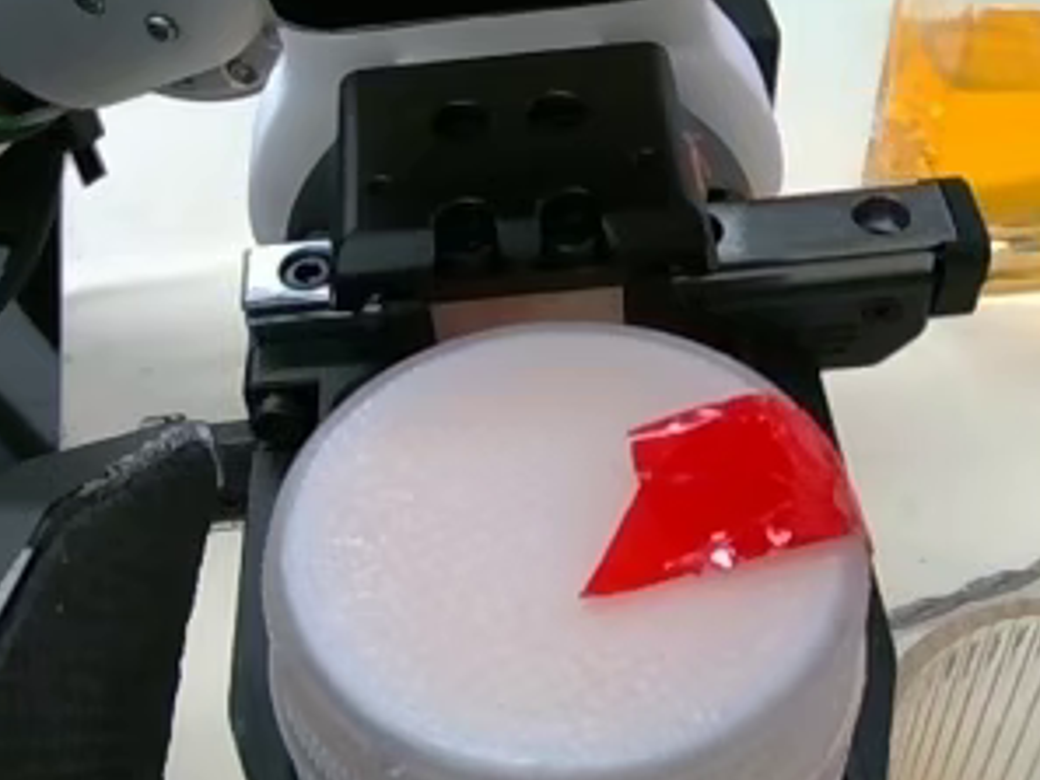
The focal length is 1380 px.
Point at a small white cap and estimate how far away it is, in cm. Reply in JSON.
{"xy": [558, 778], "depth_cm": 7.6}
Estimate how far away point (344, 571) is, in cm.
8.6
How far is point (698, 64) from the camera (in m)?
0.147
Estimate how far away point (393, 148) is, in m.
0.133
